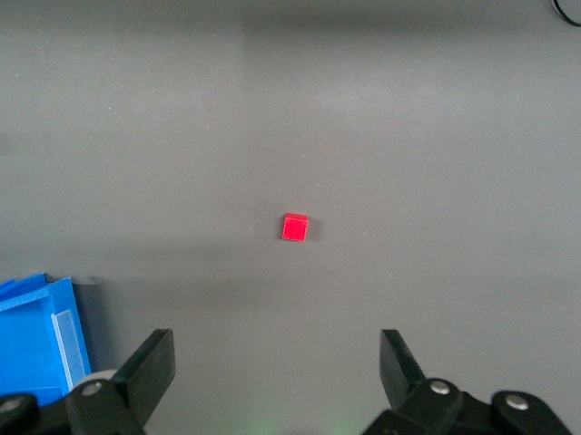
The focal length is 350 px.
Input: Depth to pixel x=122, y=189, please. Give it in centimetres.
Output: around 58.0 cm
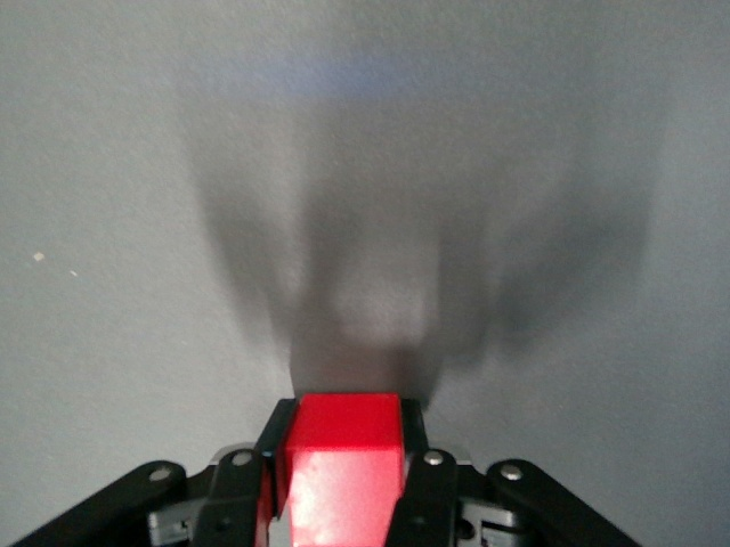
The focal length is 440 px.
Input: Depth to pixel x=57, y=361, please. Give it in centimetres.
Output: around 16.4 cm
